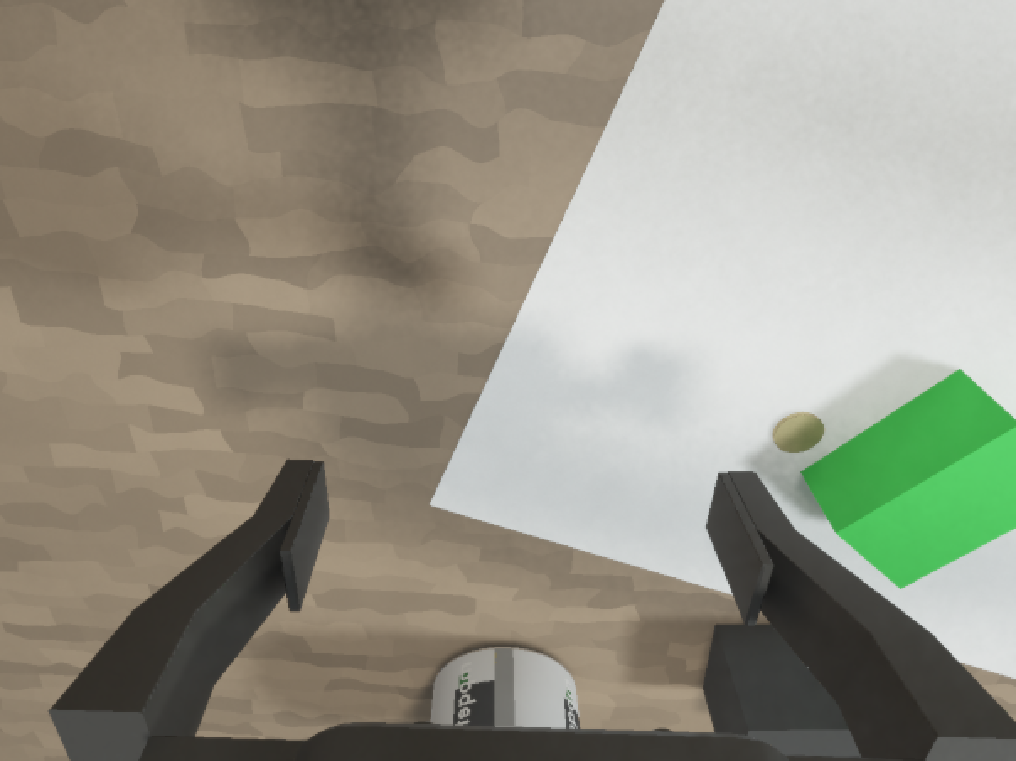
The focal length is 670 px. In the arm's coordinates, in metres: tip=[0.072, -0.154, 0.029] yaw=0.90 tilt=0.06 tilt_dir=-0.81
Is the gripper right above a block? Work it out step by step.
Block: at (924, 482)
Spot straight below the gripper: (512, 328)
Offset right in the image ≈ 0.142 m
Offset up in the image ≈ -0.036 m
Image right, in the arm's axes = (cos(yaw), sin(yaw)) = (cos(0.90), sin(0.90)) = (0.622, 0.783)
Image up, in the arm's axes = (-sin(yaw), cos(yaw)) = (-0.783, 0.622)
Move = offset right × image right + offset up × image up = 0.142 × (0.622, 0.783) + (-0.036) × (-0.783, 0.622) = (0.117, 0.089) m
New position = tip + move = (0.072, -0.154) + (0.117, 0.089) = (0.189, -0.065) m
Distance to move = √(0.117² + 0.089²) = 0.147 m
Lined up (within 0.02 m)? 0.147 ≥ 0.02, so no
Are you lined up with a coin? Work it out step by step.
Coin: at (797, 431)
Spot straight below the gripper: (512, 328)
Offset right in the image ≈ 0.112 m
Offset up in the image ≈ -0.040 m
Image right, in the arm's axes = (cos(yaw), sin(yaw)) = (cos(0.90), sin(0.90)) = (0.622, 0.783)
Image up, in the arm's axes = (-sin(yaw), cos(yaw)) = (-0.783, 0.622)
Move = offset right × image right + offset up × image up = 0.112 × (0.622, 0.783) + (-0.040) × (-0.783, 0.622) = (0.101, 0.063) m
New position = tip + move = (0.072, -0.154) + (0.101, 0.063) = (0.173, -0.091) m
Distance to move = √(0.101² + 0.063²) = 0.119 m
Lined up (within 0.02 m)? 0.119 ≥ 0.02, so no
